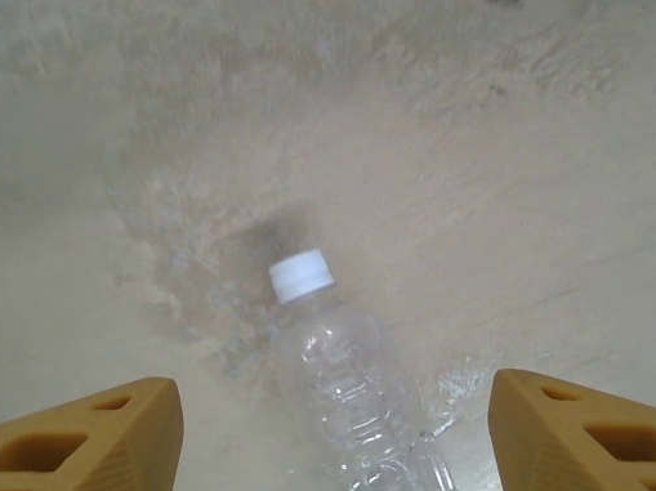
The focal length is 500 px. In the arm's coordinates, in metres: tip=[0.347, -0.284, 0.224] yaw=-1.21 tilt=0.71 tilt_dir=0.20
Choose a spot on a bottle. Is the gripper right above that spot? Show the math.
Bottle: at (365, 402)
Where the gripper would land: (281, 356)
Gap right in the image ≈ 0.040 m
Gap up in the image ≈ -0.021 m
Image right, in the arm's axes = (cos(yaw), sin(yaw)) = (cos(-1.21), sin(-1.21)) = (0.353, -0.936)
Image up, in the arm's axes = (-sin(yaw), cos(yaw)) = (0.936, 0.353)
Move = gap right * image right + gap up * image up = 0.040 * (0.353, -0.936) + (-0.021) * (0.936, 0.353) = (-0.006, -0.045) m
New position = tip + move = (0.347, -0.284) + (-0.006, -0.045) = (0.341, -0.329) m
Distance to move = sqrt((-0.006)^2 + (-0.045)^2) = 0.045 m
Lined up (within 0.02 m)? 0.045 >= 0.02, so no
